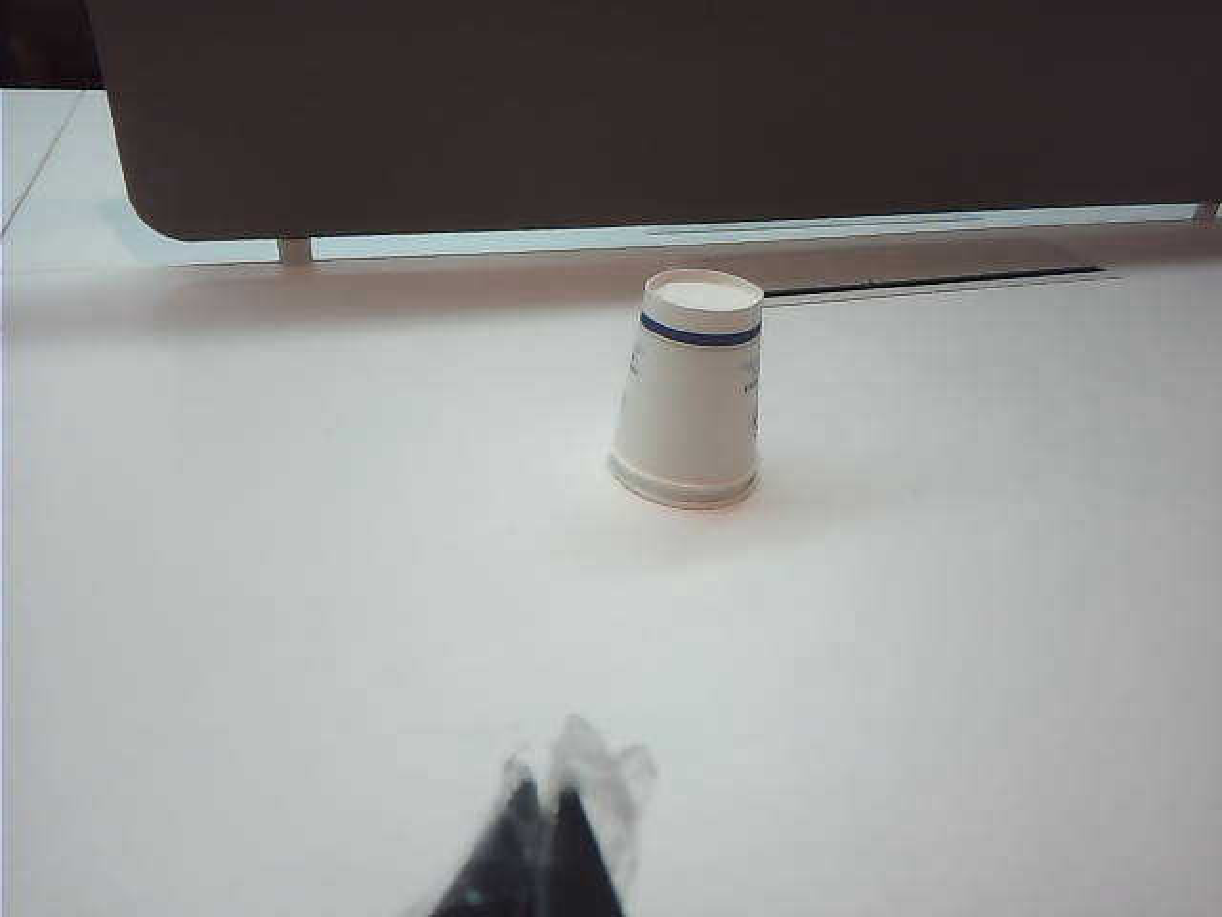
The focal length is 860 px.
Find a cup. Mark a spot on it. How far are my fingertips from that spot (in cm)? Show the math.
Where the fingertips would meet: at (542, 808), depth ≈ 9.5 cm
Cup: at (690, 388), depth ≈ 38.7 cm
Ahead = object depth - fingertip depth = 38.7 - 9.5 = 29.2 cm
Right of the fingertips ≈ 3.7 cm
Down from the fingertips ≈ -7.0 cm
Distance = √(ahead² + right² + down²) = √(29.2² + 3.7² + (-7.0)²) = 30.3 cm
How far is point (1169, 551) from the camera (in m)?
0.411
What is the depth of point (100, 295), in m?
0.573
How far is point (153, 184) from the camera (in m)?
0.577
